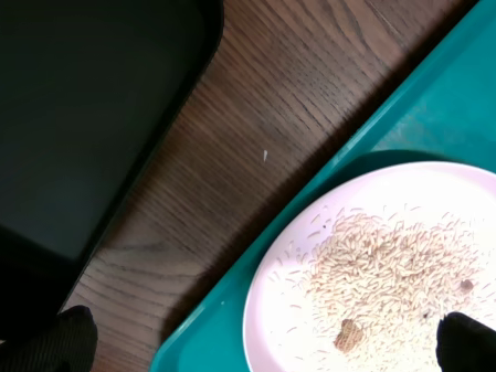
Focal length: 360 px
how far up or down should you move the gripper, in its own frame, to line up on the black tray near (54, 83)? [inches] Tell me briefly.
You'd move 1.9 inches up.
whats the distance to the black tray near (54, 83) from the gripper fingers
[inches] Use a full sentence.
The distance separating the black tray near (54, 83) from the fingertips is 6.1 inches.
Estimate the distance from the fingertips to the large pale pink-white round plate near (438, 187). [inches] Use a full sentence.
Measured at the fingertips, my distance to the large pale pink-white round plate near (438, 187) is 5.3 inches.
